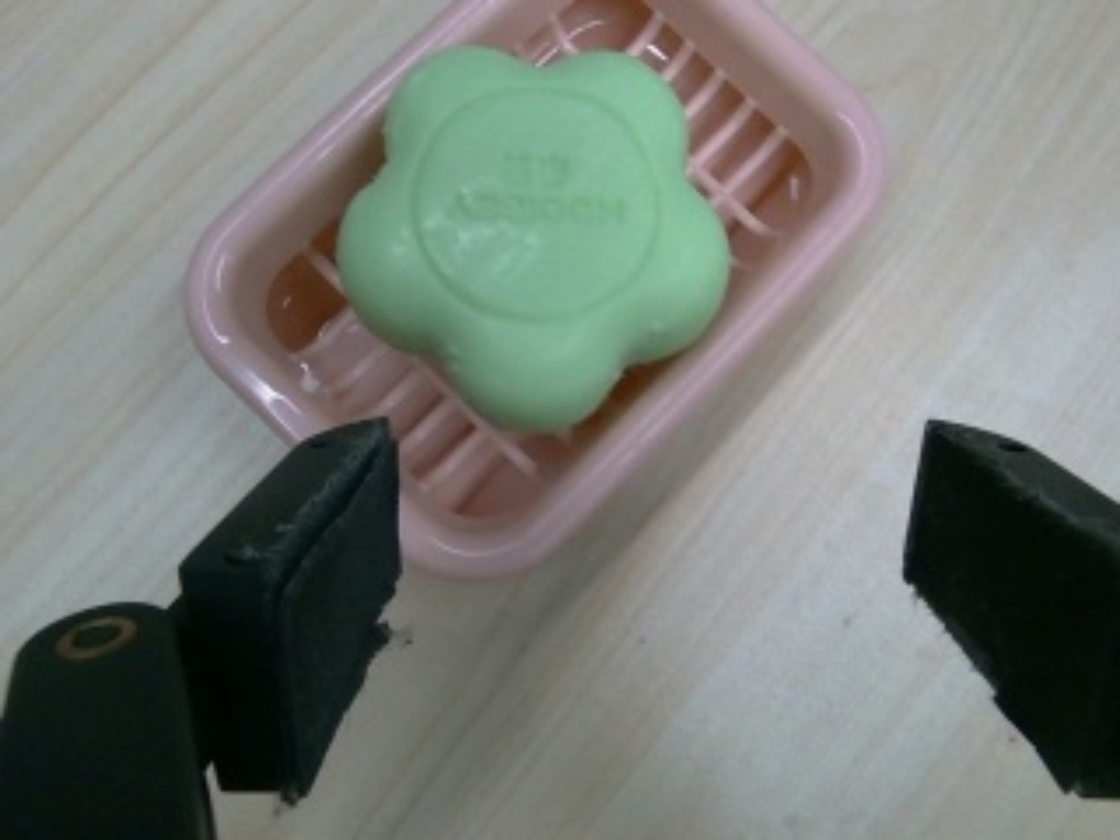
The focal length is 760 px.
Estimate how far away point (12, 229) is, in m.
0.166
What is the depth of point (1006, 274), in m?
0.178
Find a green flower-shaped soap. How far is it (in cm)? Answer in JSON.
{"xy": [533, 246], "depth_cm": 11.8}
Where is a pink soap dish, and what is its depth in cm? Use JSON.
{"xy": [792, 201], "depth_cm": 15.8}
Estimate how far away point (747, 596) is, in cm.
16.6
